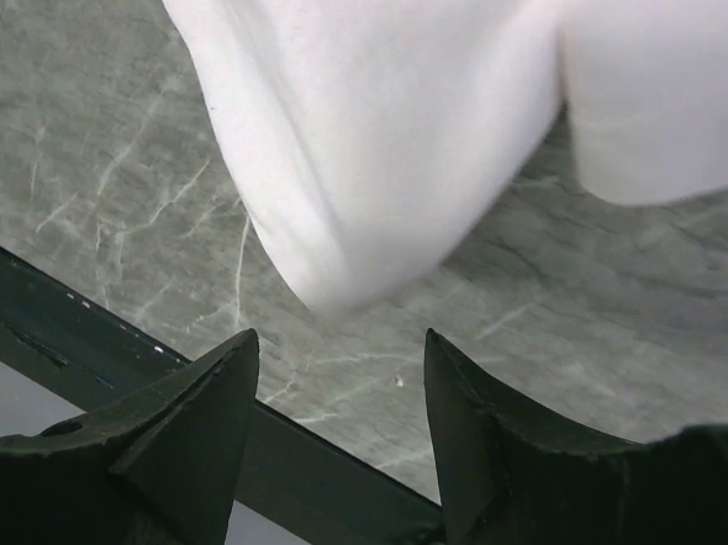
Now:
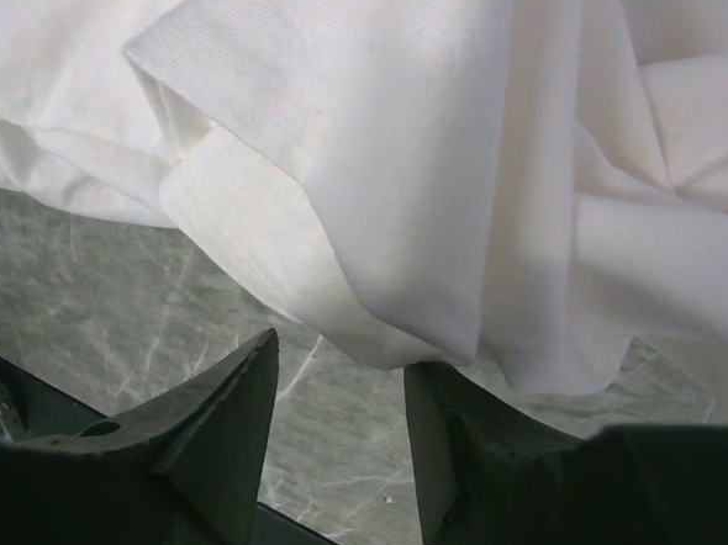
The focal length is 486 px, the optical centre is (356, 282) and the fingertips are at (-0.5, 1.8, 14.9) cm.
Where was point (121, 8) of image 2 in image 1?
out of view
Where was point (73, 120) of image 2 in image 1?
out of view
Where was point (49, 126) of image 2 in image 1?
out of view
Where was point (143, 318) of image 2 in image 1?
[112, 114]
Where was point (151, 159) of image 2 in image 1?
out of view
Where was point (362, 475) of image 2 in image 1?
[376, 351]
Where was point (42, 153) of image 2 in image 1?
out of view
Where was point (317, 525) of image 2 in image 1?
[290, 408]
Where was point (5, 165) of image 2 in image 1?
out of view
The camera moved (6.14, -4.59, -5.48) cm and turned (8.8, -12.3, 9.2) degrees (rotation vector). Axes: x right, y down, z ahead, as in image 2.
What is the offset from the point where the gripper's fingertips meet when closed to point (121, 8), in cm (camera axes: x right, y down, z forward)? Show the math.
Same point in image 1: out of view, so can't triangulate
Depth ≈ 15.2 cm
Right of the camera ≈ -7.5 cm
Down from the camera ≈ -8.7 cm
Offset = (right, down, depth) − fingertips = (-7.5, -8.7, 15.2) − (-0.5, 1.8, 14.9) = (-7.0, -10.5, 0.3) cm
Is that point where the fingertips would close? no
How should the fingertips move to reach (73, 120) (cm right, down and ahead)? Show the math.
Same point in image 1: out of view, so can't triangulate
Depth ≈ 17.5 cm
Right of the camera = (x − centre x) × depth / focal length = (73 − 356) × 17.5 / 486 = -10.2 cm
Down from the camera = (y − centre y) × depth / focal length = (120 − 282) × 17.5 / 486 = -5.8 cm
Offset = (right, down, depth) − fingertips = (-10.2, -5.8, 17.5) − (-0.5, 1.8, 14.9) = (-9.7, -7.6, 2.6) cm
Is that point where the fingertips would close? no
